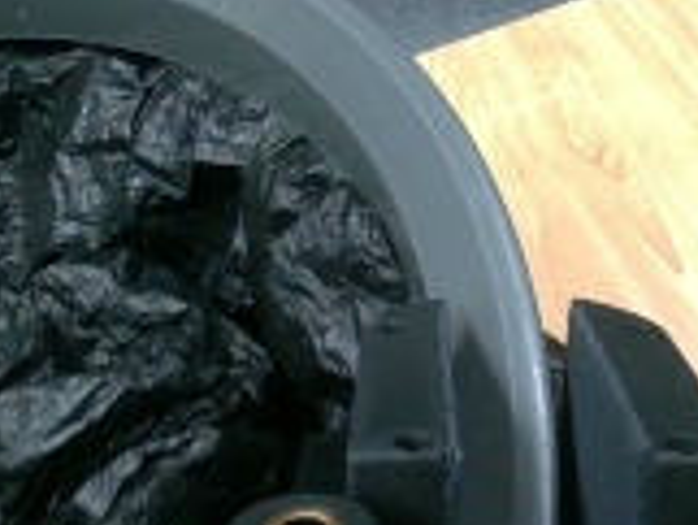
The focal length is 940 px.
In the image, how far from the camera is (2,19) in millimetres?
193

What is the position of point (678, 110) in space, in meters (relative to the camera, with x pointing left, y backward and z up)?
(-0.186, -0.527, 0.085)

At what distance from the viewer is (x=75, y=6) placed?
187 millimetres

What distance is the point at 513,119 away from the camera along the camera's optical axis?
1.817 feet

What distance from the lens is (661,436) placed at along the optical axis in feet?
0.248

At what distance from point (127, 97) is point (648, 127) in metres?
0.401

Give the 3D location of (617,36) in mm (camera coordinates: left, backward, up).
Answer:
(-166, -582, 138)

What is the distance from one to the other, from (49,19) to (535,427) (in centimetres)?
13.8

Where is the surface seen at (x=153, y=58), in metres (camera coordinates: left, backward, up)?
(0.036, -0.185, 0.038)

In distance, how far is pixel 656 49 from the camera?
565mm

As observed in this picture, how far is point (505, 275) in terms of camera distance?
10.4 cm

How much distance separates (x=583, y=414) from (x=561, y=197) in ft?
1.399

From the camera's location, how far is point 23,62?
193mm

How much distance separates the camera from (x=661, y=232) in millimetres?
473

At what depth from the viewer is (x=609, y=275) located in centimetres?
46.4
